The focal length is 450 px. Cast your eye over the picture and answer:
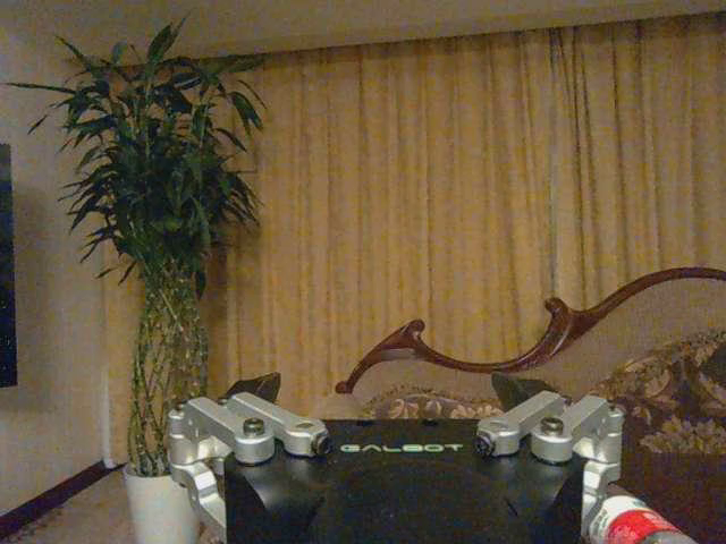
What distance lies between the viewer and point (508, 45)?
2.320 meters

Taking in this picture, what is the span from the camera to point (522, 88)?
7.566ft

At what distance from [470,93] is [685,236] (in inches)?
51.69

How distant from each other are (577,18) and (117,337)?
2.986m

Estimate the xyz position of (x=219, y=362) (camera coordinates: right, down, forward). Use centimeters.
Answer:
(-80.6, 47.0, 246.9)

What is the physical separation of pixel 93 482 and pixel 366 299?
179.0 centimetres

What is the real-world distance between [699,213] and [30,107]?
333.3 cm

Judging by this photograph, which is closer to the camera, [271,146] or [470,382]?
[470,382]

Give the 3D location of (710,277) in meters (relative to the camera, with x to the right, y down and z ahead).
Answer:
(1.325, -0.001, 1.693)

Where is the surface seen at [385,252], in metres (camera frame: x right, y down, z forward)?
(0.108, -0.136, 2.391)

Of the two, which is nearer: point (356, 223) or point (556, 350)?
point (556, 350)

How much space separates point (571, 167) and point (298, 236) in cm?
146.8

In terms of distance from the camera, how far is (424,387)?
1.742 m

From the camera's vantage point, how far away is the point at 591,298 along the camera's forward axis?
223.1cm

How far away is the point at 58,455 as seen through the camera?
223.2 centimetres

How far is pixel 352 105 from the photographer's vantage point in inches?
95.04

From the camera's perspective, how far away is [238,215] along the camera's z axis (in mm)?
2116

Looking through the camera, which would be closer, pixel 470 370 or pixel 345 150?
pixel 470 370

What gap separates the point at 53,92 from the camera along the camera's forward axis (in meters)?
2.187

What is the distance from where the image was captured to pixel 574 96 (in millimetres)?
2294

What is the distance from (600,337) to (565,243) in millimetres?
673
